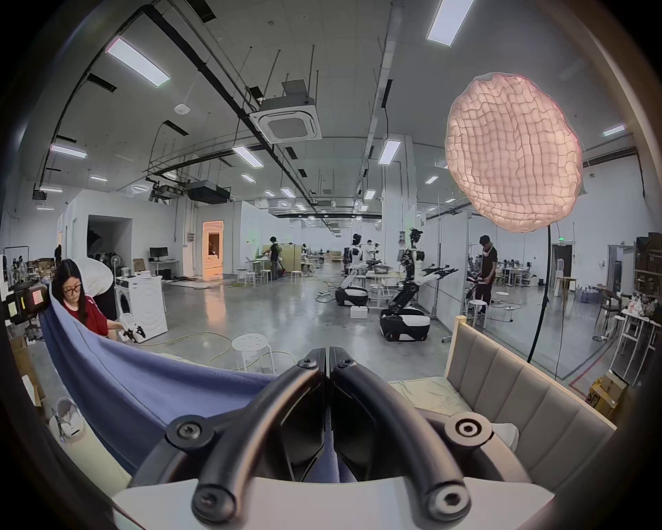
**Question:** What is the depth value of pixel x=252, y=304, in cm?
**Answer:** 404.4

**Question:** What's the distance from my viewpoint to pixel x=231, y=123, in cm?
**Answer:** 441.9

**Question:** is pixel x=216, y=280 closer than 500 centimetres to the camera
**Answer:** No

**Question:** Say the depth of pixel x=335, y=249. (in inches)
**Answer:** 291.3

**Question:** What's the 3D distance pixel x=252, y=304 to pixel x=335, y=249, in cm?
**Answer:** 412.3

